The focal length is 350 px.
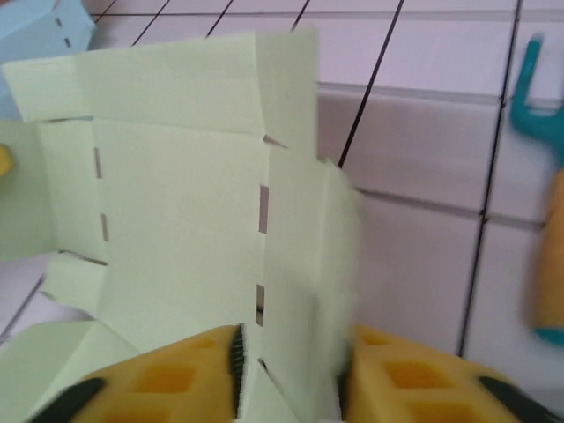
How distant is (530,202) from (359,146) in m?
0.12

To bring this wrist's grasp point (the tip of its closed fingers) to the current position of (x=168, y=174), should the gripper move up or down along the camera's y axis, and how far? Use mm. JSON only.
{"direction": "up", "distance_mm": 55}

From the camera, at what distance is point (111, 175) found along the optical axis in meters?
0.22

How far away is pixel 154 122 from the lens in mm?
179

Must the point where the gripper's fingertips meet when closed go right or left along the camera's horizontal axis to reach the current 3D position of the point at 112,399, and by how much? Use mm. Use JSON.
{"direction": "left", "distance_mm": 30}

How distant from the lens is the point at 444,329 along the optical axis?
7.52 inches

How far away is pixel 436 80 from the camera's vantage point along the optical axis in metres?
0.28

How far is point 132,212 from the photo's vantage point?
8.33 inches

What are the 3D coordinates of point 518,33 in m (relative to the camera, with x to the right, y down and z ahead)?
(0.193, -0.148, 0.281)

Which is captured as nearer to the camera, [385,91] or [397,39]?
[385,91]

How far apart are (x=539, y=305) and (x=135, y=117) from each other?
234 mm

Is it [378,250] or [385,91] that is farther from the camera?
[385,91]

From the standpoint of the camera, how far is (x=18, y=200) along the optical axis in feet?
0.78

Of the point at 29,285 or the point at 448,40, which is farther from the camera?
the point at 448,40

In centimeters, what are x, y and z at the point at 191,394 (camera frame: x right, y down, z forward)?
(-1.5, 3.0, 5.9)

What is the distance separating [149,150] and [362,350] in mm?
158

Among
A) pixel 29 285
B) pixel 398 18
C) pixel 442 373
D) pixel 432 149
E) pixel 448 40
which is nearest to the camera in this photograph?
pixel 442 373

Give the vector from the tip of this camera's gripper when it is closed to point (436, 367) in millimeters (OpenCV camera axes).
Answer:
(28, -5, -26)

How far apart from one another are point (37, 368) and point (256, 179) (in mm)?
211

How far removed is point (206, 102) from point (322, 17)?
0.27 metres

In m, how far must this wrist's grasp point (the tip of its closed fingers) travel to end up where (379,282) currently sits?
0.13

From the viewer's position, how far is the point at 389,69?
0.30 m

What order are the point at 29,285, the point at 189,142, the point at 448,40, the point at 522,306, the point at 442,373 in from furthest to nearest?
the point at 448,40
the point at 29,285
the point at 522,306
the point at 189,142
the point at 442,373

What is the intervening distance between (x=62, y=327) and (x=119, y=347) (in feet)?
0.17

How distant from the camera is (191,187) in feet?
0.56

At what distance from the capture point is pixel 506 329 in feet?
0.60

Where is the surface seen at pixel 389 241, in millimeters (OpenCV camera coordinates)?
(69, 17, 223)
